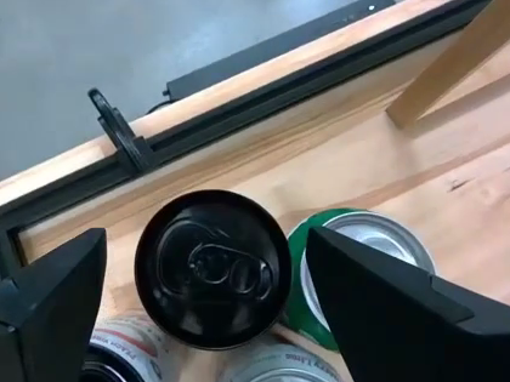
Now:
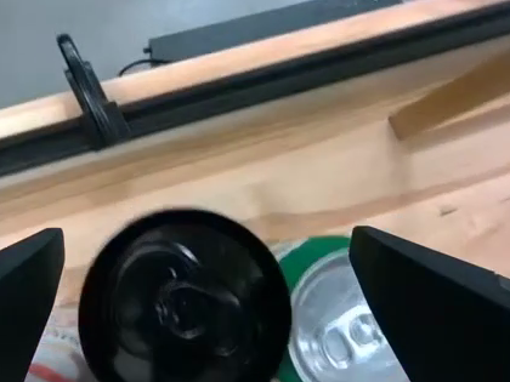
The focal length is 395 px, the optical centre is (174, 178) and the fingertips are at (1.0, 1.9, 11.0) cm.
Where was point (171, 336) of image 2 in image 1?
[203, 283]
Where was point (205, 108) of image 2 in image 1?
[219, 129]
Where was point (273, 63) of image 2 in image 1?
[271, 82]
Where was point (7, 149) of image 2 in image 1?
[59, 190]
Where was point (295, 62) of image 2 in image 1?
[290, 77]
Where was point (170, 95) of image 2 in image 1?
[187, 123]
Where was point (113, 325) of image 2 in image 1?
[160, 283]
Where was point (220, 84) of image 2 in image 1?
[229, 107]
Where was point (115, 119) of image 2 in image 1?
[145, 150]
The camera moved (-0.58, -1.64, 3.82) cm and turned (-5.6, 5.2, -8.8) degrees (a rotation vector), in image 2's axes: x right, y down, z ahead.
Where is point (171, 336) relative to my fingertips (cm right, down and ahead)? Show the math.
Match in image 1: (203, 283)
Lens distortion: small
With the camera's turn undone = (203, 283) rotated by (5.6, -5.2, 8.8) degrees = (154, 243)
Disparity in y = 243 − 336 = -93 px
Pixels from centre = 243 − 178 = 65 px
Depth = (focal length × move down − pixels from centre × move ahead) / disparity = (395 × (-1.64) − 65 × 3.82) / (-93) = (-647.8 − 248.3) / (-93) = -896.1 / (-93) = 9.6 cm
Right of the camera = (x − centre x) × depth / focal length = (171 − 174) × 9.6 / 395 = -0.1 cm
Down from the camera = (y − centre y) × depth / focal length = (336 − 178) × 9.6 / 395 = 3.8 cm
Offset = (right, down, depth) − fingertips = (-0.1, 3.8, 9.6) − (1.0, 1.9, 11.0) = (-1.1, 1.9, -1.4) cm
Between the fingers? maybe
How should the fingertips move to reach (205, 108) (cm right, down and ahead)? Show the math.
Match in image 1: (219, 129)
Lens distortion: small
With the camera's turn undone = (219, 129) rotated by (5.6, -5.2, 8.8) degrees = (194, 95)
Disparity in y = 95 − 108 = -13 px
Pixels from centre = 95 − 178 = -83 px
Depth = (focal length × move down − pixels from centre × move ahead) / disparity = (395 × (-1.64) − (-83) × 3.82) / (-13) = (-647.8 − (-317.06)) / (-13) = -330.74 / (-13) = 25.4 cm
Right of the camera = (x − centre x) × depth / focal length = (205 − 174) × 25.4 / 395 = 2.0 cm
Down from the camera = (y − centre y) × depth / focal length = (108 − 178) × 25.4 / 395 = -4.5 cm
Offset = (right, down, depth) − fingertips = (2.0, -4.5, 25.4) − (1.0, 1.9, 11.0) = (1.0, -6.4, 14.4) cm
Between the fingers? no
